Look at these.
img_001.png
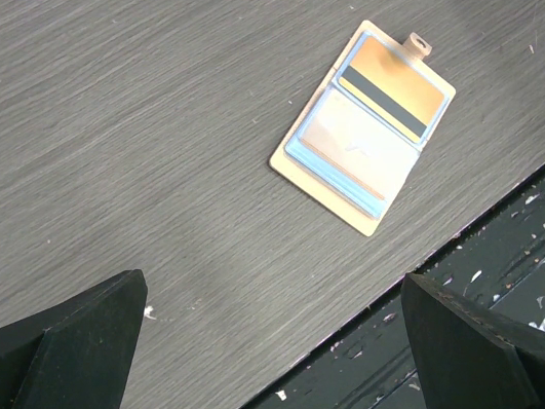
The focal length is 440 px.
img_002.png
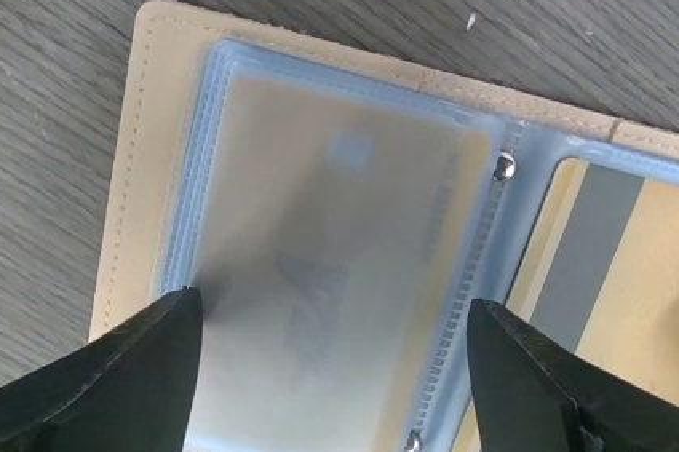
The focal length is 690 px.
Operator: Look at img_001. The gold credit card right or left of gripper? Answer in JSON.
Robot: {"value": "right"}
